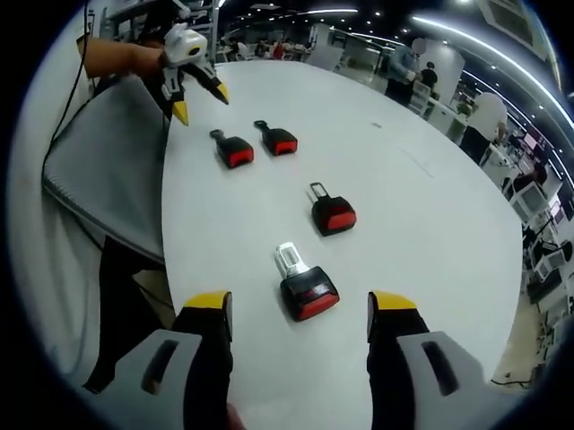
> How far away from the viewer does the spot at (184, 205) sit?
~0.257 m
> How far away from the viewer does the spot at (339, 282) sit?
~0.220 m
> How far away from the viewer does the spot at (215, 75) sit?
~0.269 m
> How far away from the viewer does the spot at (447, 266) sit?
~0.256 m
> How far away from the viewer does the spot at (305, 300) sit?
~0.172 m
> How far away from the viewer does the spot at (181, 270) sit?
~0.196 m
